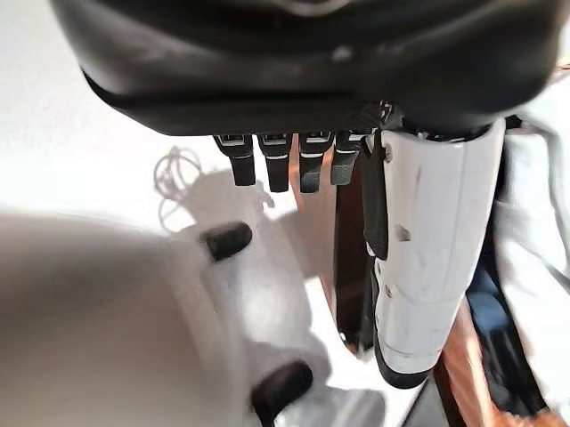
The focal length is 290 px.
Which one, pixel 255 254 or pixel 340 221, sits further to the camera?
pixel 255 254

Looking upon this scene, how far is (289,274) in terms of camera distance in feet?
1.920

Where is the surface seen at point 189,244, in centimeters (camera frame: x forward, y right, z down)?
(54.8, -19.7, 6.7)

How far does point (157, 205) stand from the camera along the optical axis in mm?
548

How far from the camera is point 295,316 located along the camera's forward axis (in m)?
0.575

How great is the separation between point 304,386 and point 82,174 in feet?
1.889

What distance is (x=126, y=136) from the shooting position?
1.812 ft

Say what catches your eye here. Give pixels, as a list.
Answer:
- clothes (534, 222)

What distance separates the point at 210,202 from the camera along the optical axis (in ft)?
1.877

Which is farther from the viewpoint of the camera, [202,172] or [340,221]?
[202,172]

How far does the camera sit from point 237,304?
55.3 cm

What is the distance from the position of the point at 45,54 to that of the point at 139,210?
34.3cm

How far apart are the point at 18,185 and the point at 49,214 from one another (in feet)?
0.239

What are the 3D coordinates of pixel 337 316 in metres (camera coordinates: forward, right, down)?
(0.568, 0.088, 0.213)

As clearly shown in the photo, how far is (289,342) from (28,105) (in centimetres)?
65.6

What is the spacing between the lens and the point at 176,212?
21.82 inches

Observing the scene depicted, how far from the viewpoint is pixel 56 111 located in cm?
52.9
